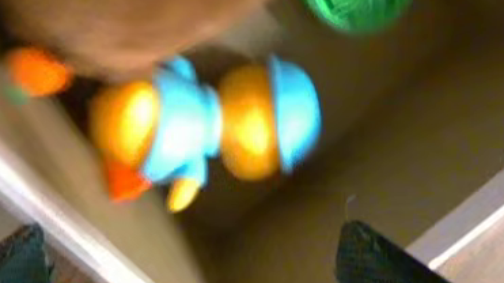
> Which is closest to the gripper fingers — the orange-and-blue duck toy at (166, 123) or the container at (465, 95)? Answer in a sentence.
Considering the orange-and-blue duck toy at (166, 123) and the container, the one nearest the gripper tips turns out to be the orange-and-blue duck toy.
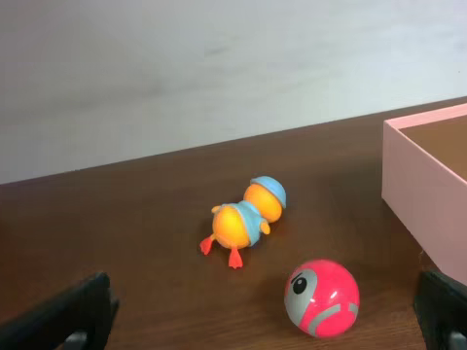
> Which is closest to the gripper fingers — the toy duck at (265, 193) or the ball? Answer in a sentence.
Considering the toy duck at (265, 193) and the ball, the one nearest the gripper tips turns out to be the ball.
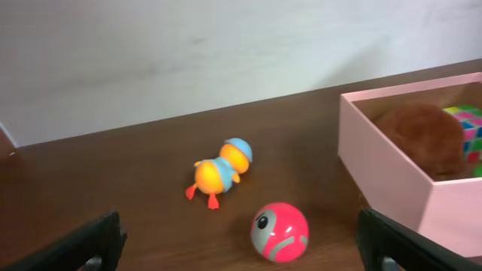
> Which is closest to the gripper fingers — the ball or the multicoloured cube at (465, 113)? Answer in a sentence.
Considering the ball and the multicoloured cube at (465, 113), the one nearest the gripper tips turns out to be the ball.
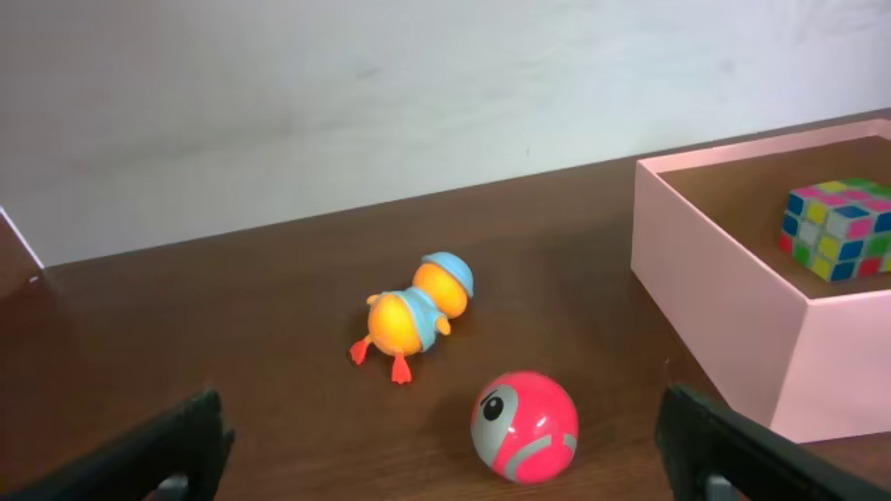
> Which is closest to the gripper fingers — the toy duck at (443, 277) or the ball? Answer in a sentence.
Considering the toy duck at (443, 277) and the ball, the one nearest the gripper tips turns out to be the ball.
